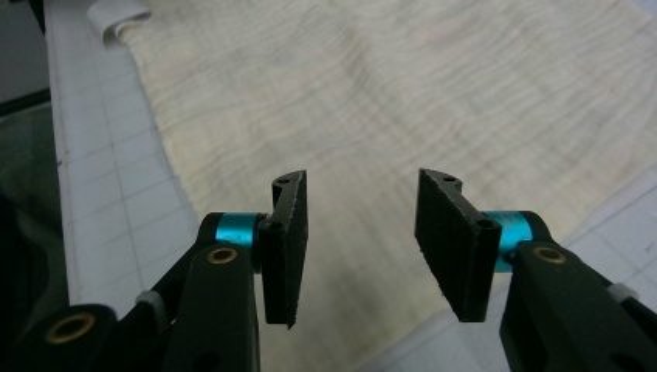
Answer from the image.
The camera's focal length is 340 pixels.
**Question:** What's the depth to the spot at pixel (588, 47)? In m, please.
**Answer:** roughly 0.189 m

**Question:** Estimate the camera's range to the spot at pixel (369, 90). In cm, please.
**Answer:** roughly 18.1 cm

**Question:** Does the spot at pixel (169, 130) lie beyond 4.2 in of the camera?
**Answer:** yes

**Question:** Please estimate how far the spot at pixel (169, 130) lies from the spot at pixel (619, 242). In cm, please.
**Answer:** roughly 20.4 cm

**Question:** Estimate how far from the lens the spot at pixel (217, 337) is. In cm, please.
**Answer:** roughly 5.0 cm

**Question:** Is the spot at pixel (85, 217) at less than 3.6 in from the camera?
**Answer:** no

